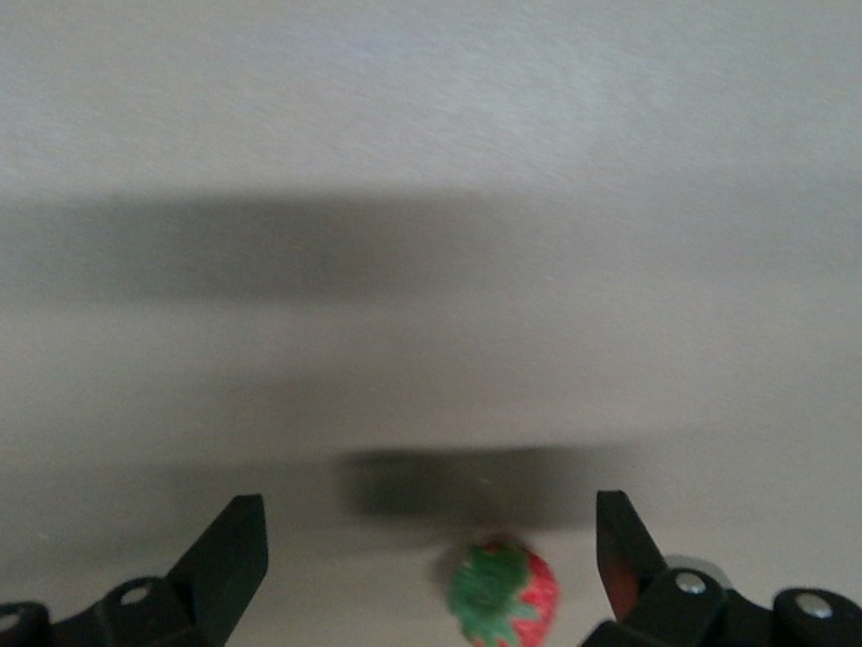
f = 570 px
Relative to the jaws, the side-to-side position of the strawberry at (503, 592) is 0.020 metres to the right.
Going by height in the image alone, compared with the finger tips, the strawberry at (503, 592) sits lower.
